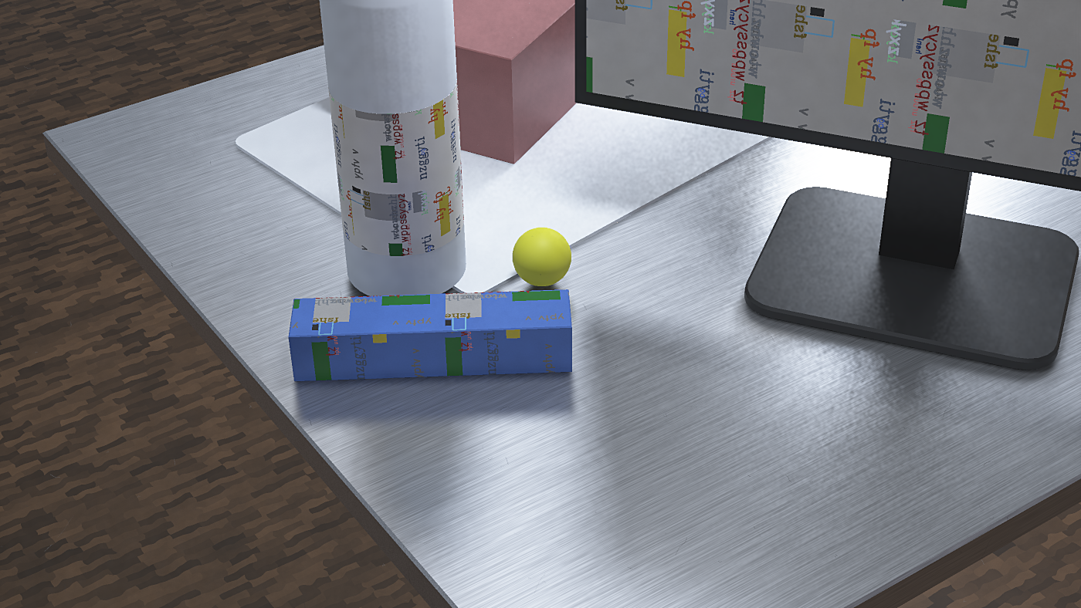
closest between the box at (x=431, y=335) and pixel (x=255, y=476): the box at (x=431, y=335)
the ball at (x=541, y=256) z distance from camera: 118.7 centimetres
the monitor at (x=898, y=106) depth (from camera): 114.3 centimetres
distance from camera to pixel (x=853, y=211): 127.6 centimetres
pixel (x=374, y=354) z-depth: 112.4 centimetres
measured depth of pixel (x=454, y=128): 115.2 centimetres
lens-to-pixel (x=907, y=170) distance: 118.0 centimetres
Distance (the monitor at (x=898, y=106), the box at (x=431, y=335)): 35.4 centimetres
